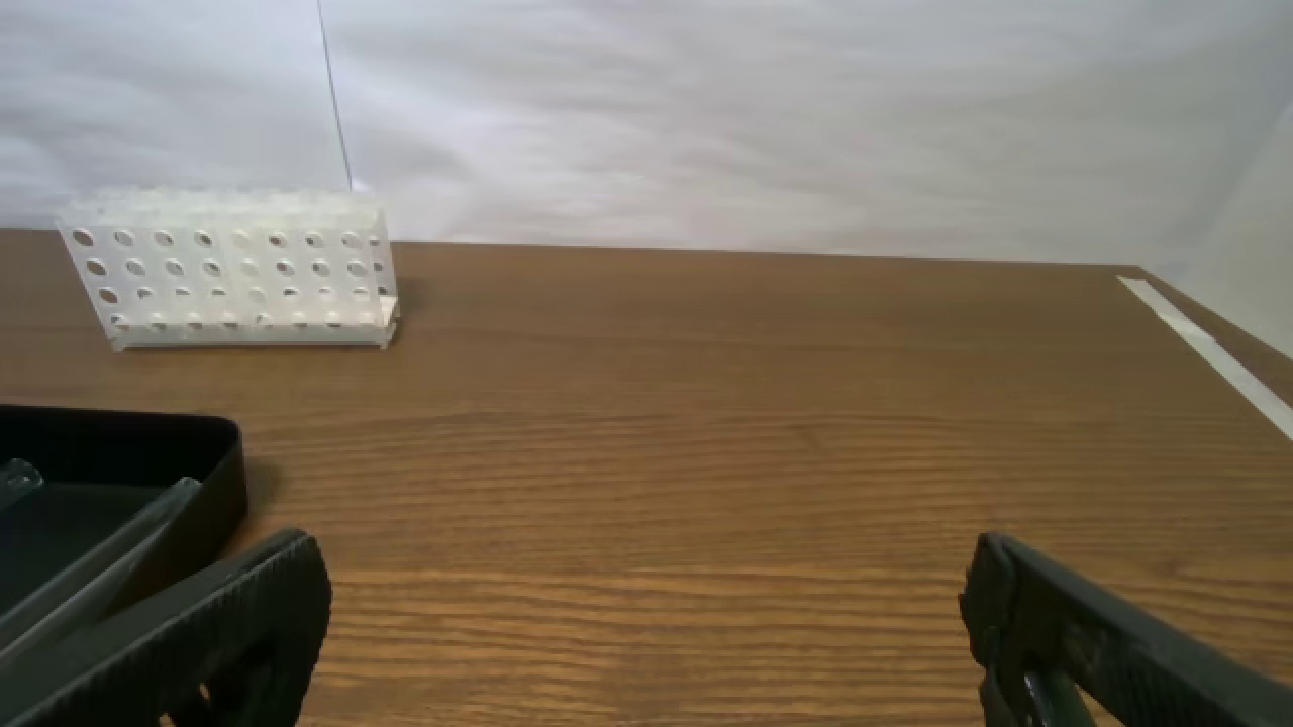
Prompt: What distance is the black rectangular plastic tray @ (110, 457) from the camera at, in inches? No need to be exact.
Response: Estimated at 13in.

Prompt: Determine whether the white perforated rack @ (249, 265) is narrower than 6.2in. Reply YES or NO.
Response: YES

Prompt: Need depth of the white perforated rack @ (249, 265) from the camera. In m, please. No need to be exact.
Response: About 0.42m from the camera.

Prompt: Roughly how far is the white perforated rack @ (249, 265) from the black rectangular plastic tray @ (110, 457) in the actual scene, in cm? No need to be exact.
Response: ~15cm

